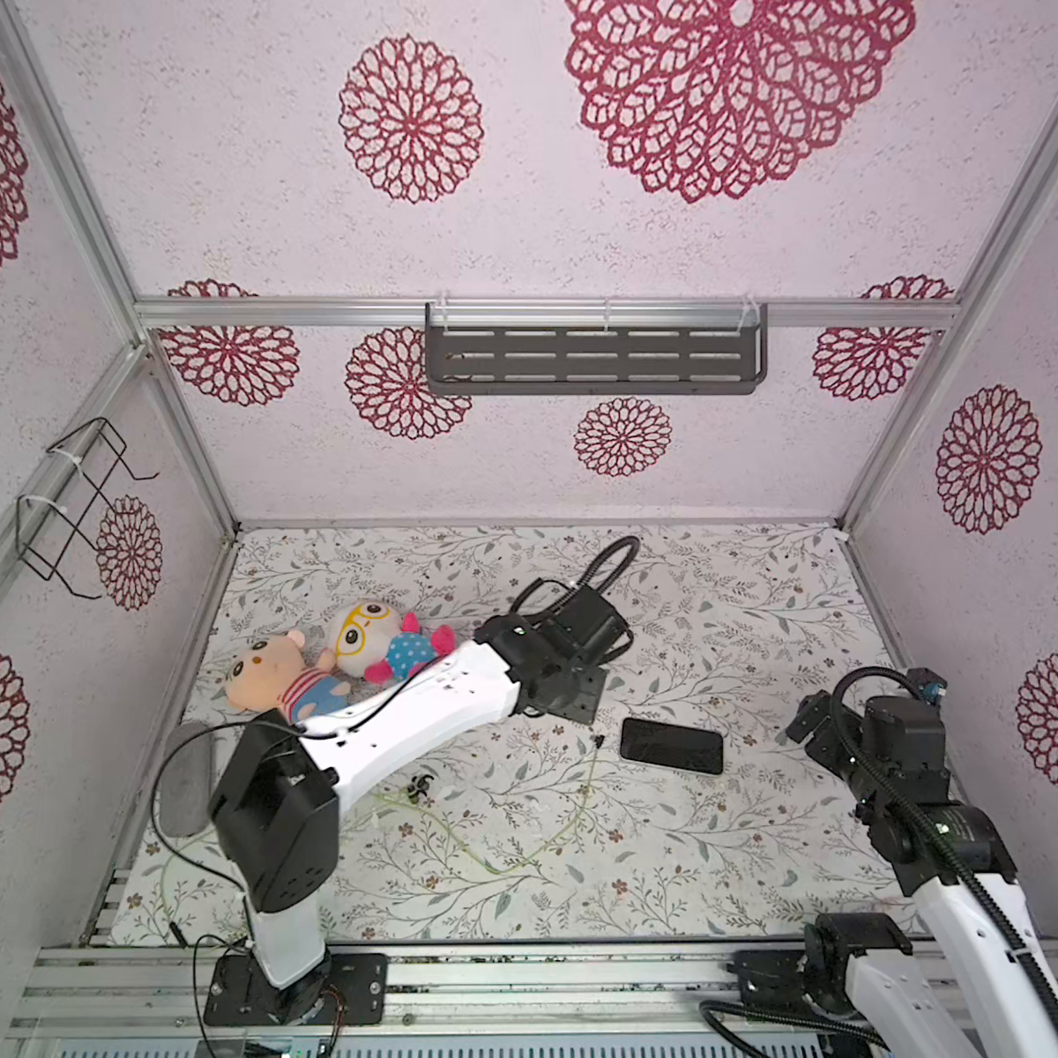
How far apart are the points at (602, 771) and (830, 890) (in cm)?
31.7
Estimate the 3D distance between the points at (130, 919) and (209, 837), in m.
0.121
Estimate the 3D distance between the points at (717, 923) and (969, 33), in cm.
105.5
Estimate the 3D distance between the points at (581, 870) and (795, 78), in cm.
98.1
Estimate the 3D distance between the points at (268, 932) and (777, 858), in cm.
63.1
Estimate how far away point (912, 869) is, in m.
0.535
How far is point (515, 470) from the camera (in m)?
1.199
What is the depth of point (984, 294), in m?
0.910
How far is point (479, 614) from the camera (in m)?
1.108
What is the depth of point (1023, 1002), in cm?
45.1
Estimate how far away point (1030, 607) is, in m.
0.855
